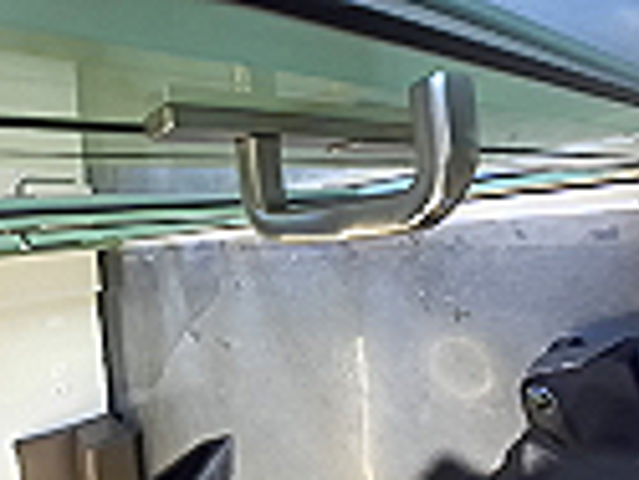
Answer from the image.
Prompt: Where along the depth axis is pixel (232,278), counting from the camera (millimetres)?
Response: around 2493 millimetres

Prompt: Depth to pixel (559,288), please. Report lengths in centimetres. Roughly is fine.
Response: around 116 centimetres

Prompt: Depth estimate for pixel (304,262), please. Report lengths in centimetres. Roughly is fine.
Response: around 200 centimetres

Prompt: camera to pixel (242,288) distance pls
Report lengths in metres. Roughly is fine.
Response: around 2.43 metres

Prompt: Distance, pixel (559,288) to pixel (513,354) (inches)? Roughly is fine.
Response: around 9 inches

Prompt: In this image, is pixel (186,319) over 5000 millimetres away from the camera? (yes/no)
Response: no

